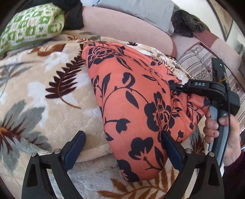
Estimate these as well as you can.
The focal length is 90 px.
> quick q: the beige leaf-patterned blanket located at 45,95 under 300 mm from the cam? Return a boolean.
true
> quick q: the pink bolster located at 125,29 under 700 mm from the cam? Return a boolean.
true
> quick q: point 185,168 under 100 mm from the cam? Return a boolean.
true
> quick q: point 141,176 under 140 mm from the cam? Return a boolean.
true
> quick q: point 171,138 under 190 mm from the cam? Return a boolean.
true
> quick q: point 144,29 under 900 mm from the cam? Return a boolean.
true
